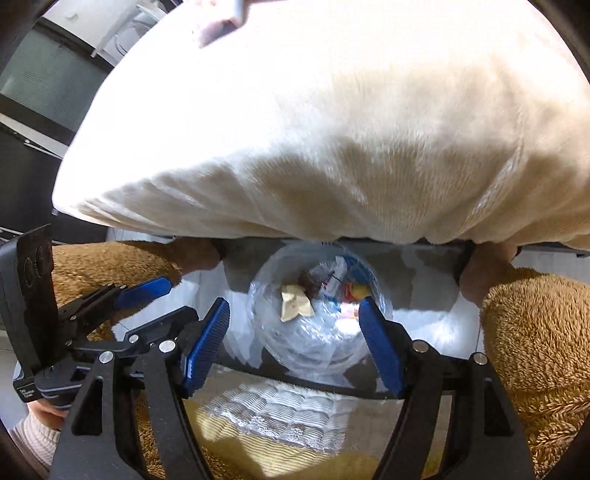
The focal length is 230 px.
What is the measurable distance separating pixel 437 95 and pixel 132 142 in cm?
19.3

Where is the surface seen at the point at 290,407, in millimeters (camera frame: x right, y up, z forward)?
(-2, -276, 315)

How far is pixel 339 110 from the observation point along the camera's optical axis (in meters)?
0.08

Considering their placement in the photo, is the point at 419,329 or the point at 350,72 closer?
the point at 350,72

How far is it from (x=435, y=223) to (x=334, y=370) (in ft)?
1.01

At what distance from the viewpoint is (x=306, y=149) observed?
9.0 cm

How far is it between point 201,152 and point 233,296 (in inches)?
21.93

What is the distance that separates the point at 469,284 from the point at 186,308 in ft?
1.35

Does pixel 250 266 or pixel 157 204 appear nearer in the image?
pixel 157 204

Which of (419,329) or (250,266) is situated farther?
(250,266)

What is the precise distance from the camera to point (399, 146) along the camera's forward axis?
0.08 m

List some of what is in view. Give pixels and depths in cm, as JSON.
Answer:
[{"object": "crumpled tan paper bag", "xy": [295, 302], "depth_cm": 48.4}]

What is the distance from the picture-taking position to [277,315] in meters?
0.48

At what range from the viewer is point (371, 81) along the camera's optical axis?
0.07 metres

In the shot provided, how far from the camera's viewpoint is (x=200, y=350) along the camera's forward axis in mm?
75

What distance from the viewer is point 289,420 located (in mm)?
272

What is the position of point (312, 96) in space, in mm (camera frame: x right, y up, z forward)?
(8, 60, 77)

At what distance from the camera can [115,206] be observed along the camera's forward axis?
0.19 m
